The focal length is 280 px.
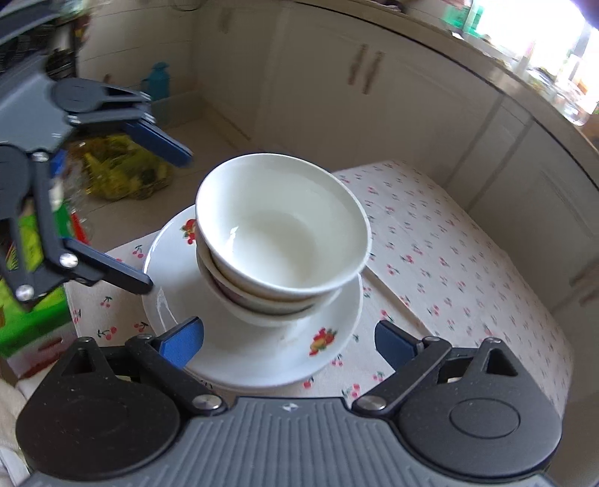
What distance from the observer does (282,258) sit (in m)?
0.181

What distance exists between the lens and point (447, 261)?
345 millimetres

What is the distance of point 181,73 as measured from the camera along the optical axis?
1.303 m

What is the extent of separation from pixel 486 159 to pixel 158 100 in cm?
148.3

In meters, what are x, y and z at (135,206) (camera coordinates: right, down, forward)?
(-0.593, -0.193, 0.941)

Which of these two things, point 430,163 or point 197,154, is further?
point 197,154

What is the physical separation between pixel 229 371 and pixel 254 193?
119 millimetres

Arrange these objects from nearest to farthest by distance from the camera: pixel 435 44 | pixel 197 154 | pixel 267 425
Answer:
1. pixel 267 425
2. pixel 435 44
3. pixel 197 154

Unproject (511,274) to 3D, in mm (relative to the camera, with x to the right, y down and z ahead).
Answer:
(390, 30, 378)

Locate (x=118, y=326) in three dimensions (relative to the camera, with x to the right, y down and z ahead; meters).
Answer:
(-0.141, 0.057, 0.193)

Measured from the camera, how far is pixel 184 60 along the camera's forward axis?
49.60 inches

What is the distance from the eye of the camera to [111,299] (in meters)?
0.204

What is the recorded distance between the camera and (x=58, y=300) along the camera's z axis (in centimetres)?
35.2

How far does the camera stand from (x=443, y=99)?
524mm

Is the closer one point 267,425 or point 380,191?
point 267,425

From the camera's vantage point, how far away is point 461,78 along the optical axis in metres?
0.460

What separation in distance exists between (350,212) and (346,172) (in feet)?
0.863

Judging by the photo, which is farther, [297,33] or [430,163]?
[297,33]

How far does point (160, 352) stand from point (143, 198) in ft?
3.450

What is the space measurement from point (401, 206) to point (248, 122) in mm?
984

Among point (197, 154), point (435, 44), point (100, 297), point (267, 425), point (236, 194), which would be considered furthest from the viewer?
point (197, 154)

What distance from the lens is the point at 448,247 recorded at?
0.364 meters

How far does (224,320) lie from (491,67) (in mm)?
668
